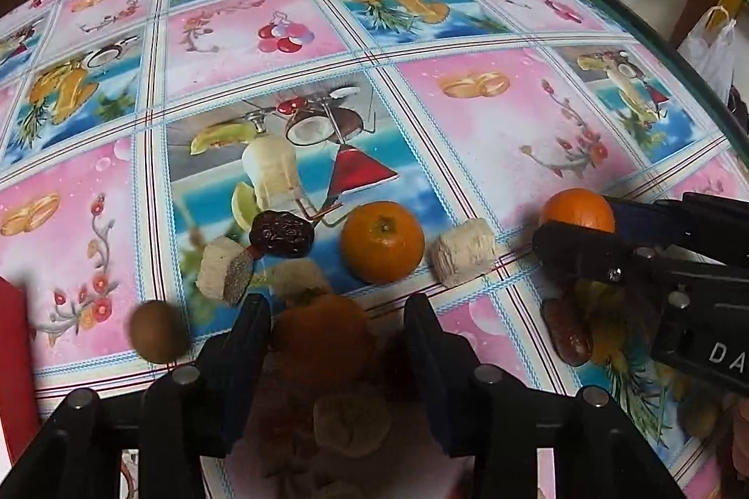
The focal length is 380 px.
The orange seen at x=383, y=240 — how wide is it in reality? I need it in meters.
Roughly 0.031 metres.

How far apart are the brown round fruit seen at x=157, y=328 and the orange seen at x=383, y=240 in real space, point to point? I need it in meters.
Roughly 0.090 metres.

